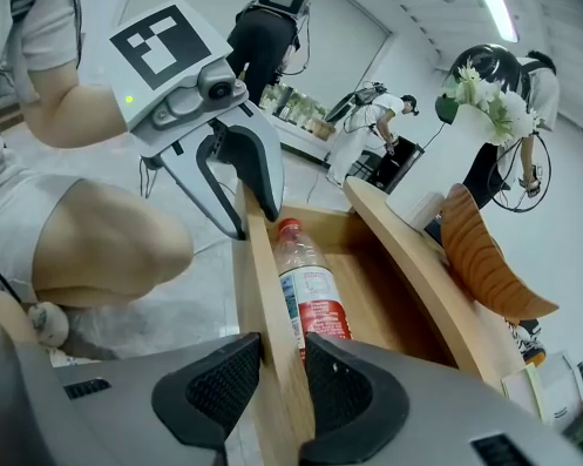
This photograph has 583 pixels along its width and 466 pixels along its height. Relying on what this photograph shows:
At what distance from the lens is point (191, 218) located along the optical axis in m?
0.70

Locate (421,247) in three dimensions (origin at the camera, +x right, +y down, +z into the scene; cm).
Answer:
(18.7, 1.7, 22.5)

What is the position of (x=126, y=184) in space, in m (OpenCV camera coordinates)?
(-0.881, -0.280, 0.725)

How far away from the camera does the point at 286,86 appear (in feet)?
6.81

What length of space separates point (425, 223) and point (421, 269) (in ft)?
0.58

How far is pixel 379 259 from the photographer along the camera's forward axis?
32.6cm

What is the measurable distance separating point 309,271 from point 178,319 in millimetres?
440

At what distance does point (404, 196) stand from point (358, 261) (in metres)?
0.14

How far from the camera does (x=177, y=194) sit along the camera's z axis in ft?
2.57

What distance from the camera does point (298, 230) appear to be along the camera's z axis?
8.16 inches

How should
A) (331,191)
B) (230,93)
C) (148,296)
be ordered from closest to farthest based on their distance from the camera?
1. (230,93)
2. (148,296)
3. (331,191)

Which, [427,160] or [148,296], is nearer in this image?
[427,160]

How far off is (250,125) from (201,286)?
0.50m

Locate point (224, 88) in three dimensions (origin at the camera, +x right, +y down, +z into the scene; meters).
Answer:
(-0.048, -0.109, 0.109)

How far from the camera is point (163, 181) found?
2.665 ft

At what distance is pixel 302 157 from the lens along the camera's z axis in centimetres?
258.6

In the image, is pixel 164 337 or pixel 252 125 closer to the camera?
pixel 252 125

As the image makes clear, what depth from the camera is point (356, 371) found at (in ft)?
0.19

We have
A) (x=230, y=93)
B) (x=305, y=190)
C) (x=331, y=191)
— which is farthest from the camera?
(x=331, y=191)

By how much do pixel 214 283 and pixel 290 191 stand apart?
1096 mm

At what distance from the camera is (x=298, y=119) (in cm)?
237.0

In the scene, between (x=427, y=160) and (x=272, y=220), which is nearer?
(x=272, y=220)
